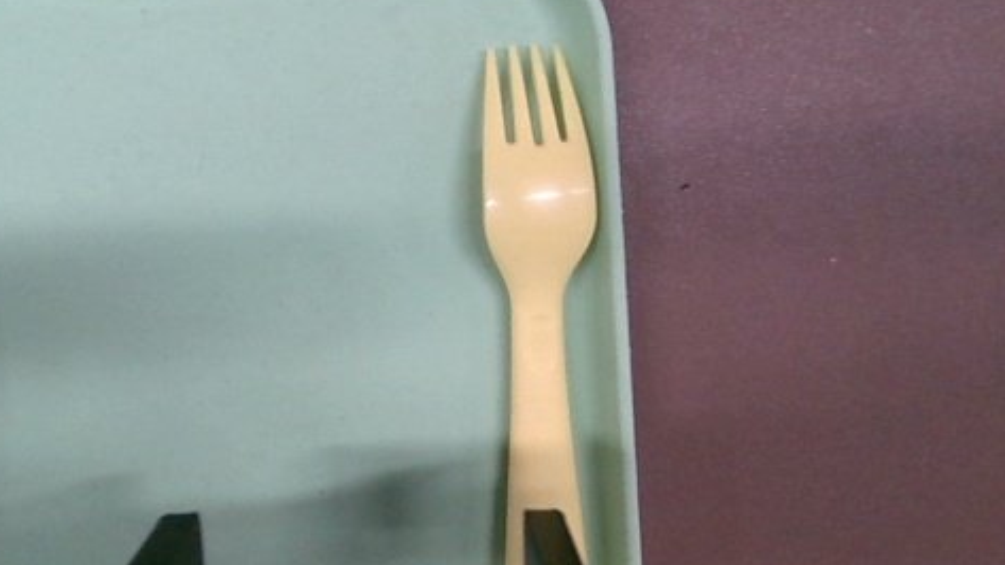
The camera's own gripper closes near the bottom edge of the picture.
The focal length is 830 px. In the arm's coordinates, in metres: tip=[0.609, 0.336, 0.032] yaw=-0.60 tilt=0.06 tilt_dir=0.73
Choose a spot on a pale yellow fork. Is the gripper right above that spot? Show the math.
Pale yellow fork: pixel (536, 266)
Where the gripper would land: (368, 496)
Offset right in the image ~ 0.040 m
Offset up in the image ~ 0.054 m
Image right, in the arm's axes = (cos(yaw), sin(yaw)) = (cos(-0.60), sin(-0.60)) = (0.825, -0.565)
Image up, in the arm's axes = (-sin(yaw), cos(yaw)) = (0.565, 0.825)
Move = offset right * image right + offset up * image up = 0.040 * (0.825, -0.565) + 0.054 * (0.565, 0.825) = (0.064, 0.022) m
Target = tip + move = (0.609, 0.336) + (0.064, 0.022) = (0.673, 0.358) m
Length of the move = sqrt(0.064**2 + 0.022**2) = 0.068 m
Lined up (within 0.02 m)? 0.068 >= 0.02, so no
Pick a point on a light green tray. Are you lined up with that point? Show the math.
Light green tray: pixel (158, 160)
Where the gripper would land: (368, 496)
Offset right in the image ~ -0.046 m
Offset up in the image ~ 0.079 m
Image right, in the arm's axes = (cos(yaw), sin(yaw)) = (cos(-0.60), sin(-0.60)) = (0.825, -0.565)
Image up, in the arm's axes = (-sin(yaw), cos(yaw)) = (0.565, 0.825)
Move = offset right * image right + offset up * image up = -0.046 * (0.825, -0.565) + 0.079 * (0.565, 0.825) = (0.007, 0.091) m
Target = tip + move = (0.609, 0.336) + (0.007, 0.091) = (0.616, 0.427) m
Length of the move = sqrt(0.007**2 + 0.091**2) = 0.091 m
Lined up (within 0.02 m)? 0.091 >= 0.02, so no
